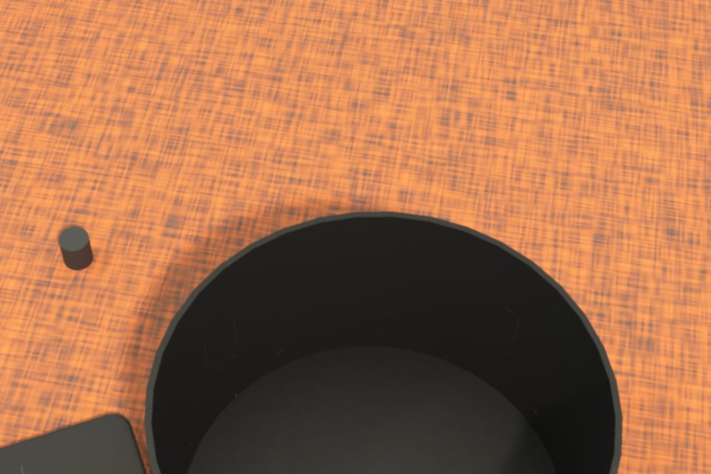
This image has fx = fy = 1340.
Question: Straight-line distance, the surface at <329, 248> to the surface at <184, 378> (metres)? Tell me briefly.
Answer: Close to 0.091 m.

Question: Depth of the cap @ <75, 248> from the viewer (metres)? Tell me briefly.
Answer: Close to 0.721 m.

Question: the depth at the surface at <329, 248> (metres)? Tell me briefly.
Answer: Roughly 0.634 m.

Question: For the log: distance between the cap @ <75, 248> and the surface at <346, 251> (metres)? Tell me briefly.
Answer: approx 0.168 m

